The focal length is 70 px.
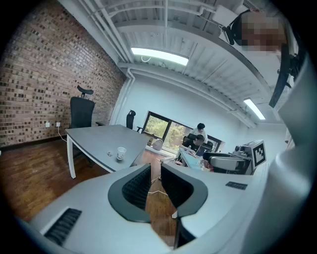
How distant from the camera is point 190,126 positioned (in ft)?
8.768

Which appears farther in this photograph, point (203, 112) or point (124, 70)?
point (203, 112)

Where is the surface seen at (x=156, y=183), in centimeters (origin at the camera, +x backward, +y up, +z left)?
(-131.0, -117.2, 1.4)

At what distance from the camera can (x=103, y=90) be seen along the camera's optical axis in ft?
5.962

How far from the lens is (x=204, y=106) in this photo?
256.6 centimetres

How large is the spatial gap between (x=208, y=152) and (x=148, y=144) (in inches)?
81.37

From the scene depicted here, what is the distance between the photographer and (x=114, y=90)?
2260 millimetres

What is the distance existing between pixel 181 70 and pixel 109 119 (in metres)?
3.133

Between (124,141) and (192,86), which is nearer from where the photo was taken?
(124,141)

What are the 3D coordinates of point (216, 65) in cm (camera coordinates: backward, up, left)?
(-130.6, 151.9, -150.1)

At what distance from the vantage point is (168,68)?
2.229 meters

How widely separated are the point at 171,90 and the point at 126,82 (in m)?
1.785

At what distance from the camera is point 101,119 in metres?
2.175

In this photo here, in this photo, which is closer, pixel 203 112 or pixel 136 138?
pixel 136 138

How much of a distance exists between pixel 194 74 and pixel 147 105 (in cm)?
193.6

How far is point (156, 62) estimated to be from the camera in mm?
2093

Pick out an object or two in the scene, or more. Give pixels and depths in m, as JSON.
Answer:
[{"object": "cup", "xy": [121, 153], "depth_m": 0.555}]

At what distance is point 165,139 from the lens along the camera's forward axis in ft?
9.659
